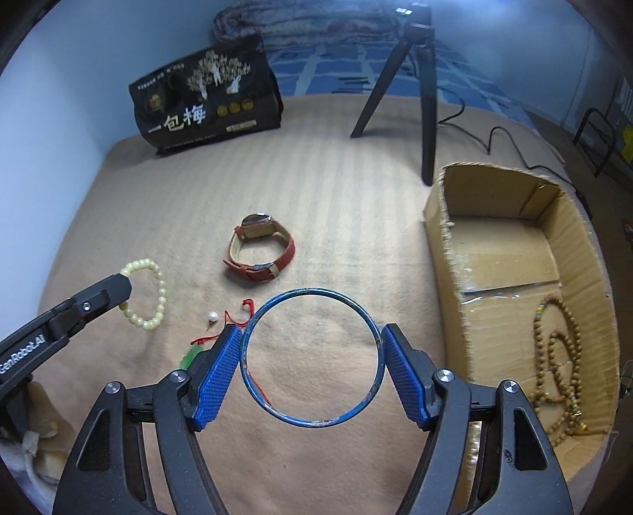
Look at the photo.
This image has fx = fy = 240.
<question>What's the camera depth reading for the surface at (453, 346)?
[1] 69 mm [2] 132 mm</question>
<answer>2</answer>
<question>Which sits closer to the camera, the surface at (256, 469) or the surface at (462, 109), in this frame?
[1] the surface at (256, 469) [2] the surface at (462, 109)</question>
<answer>1</answer>
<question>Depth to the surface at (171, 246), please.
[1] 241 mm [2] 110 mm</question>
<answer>1</answer>
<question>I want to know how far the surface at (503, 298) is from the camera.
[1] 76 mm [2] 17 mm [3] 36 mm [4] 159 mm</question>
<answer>4</answer>
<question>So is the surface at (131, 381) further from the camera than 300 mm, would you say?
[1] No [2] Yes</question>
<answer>1</answer>
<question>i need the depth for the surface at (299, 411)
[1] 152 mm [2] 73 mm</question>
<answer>1</answer>
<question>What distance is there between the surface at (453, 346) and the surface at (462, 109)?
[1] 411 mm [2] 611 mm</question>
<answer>1</answer>
